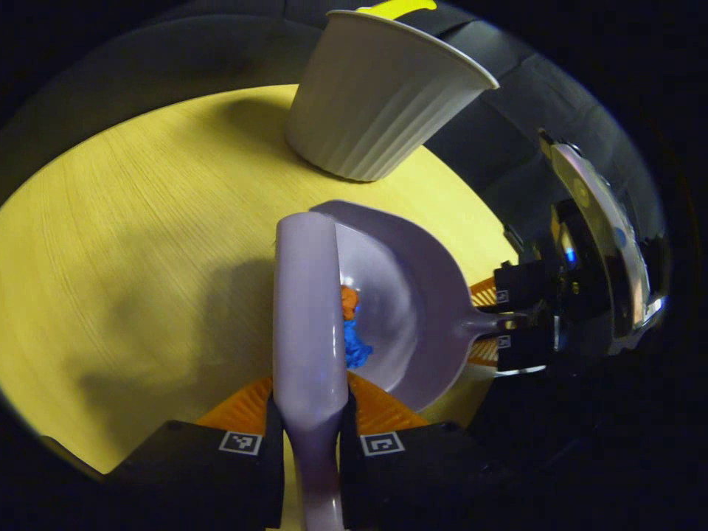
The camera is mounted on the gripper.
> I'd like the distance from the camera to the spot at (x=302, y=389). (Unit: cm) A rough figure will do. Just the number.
9
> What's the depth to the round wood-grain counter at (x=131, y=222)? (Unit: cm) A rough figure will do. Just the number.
14
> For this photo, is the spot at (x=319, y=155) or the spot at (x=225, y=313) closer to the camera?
spot at (x=225, y=313)
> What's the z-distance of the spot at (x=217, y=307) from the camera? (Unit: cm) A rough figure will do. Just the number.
16
